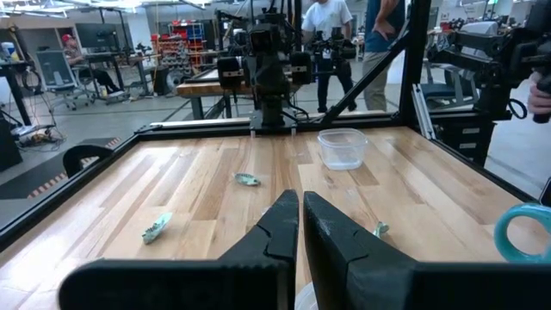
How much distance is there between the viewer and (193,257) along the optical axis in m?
0.335

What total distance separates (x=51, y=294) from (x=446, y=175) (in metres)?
0.584

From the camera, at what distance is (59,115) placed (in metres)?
3.973

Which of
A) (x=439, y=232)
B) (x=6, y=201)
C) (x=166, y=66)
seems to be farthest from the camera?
(x=166, y=66)

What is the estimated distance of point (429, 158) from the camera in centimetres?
55.5

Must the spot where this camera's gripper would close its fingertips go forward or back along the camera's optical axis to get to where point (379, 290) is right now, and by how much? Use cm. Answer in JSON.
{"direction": "back", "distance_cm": 6.5}

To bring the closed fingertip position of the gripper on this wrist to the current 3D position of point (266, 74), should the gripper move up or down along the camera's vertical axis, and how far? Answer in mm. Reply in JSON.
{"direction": "up", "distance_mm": 181}

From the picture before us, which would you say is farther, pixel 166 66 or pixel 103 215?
pixel 166 66

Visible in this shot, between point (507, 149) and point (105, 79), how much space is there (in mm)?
4990

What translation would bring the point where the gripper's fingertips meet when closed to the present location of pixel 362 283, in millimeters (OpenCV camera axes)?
(5, 4, -59)

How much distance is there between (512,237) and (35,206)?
0.681 m

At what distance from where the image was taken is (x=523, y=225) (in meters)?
0.355

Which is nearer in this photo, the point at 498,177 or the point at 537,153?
the point at 498,177

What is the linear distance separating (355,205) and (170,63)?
12.454 ft

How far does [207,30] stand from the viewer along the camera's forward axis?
3.366m

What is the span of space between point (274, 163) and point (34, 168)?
3.066 meters

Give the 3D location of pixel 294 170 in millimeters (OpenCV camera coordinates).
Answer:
(33, 25, 538)

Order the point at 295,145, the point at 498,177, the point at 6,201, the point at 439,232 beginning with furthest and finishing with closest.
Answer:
the point at 6,201 → the point at 295,145 → the point at 498,177 → the point at 439,232

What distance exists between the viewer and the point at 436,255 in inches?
12.48

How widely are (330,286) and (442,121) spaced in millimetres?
785

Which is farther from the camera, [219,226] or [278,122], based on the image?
[278,122]

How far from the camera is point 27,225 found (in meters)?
0.407

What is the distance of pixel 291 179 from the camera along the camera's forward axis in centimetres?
50.9

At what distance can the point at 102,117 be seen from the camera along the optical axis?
373.2cm

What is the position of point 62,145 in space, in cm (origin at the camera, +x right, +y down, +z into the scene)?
(-235.1, -13.9, 301.1)

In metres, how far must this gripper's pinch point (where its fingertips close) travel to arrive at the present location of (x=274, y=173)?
0.426

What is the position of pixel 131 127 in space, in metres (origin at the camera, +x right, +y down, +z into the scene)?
(-1.703, -0.348, 3.226)
